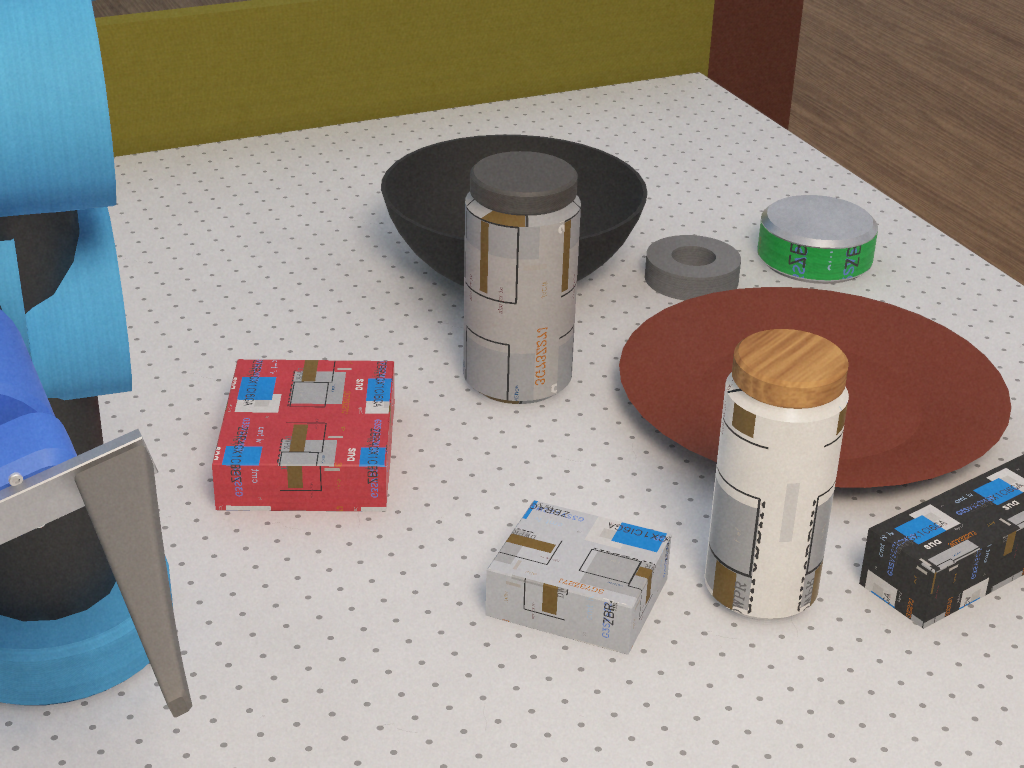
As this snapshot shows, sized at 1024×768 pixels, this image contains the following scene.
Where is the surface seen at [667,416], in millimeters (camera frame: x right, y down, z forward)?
(95, 20, 994)

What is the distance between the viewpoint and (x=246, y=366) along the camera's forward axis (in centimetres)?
99.8

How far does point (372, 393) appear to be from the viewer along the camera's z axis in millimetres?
975

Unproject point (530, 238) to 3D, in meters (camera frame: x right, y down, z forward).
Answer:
(0.011, -0.086, 0.964)

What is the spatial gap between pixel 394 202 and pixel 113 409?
0.27 m

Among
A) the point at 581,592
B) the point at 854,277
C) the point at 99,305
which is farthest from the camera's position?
the point at 854,277

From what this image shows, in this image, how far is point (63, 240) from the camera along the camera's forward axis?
2.250 ft

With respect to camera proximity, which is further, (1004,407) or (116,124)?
(116,124)

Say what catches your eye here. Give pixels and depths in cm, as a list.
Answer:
- box (306, 436): 93.3 cm
- can (817, 239): 116.4 cm

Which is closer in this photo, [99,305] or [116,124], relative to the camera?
[99,305]

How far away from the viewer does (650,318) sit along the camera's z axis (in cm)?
108.9

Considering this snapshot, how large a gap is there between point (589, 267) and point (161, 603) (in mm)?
643

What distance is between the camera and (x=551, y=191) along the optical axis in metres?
0.96

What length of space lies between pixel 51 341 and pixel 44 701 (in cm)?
18.8

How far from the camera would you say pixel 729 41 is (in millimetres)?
2427

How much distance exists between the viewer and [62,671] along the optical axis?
77.2cm

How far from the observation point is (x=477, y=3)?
141.9 cm

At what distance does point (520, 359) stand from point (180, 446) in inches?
8.36
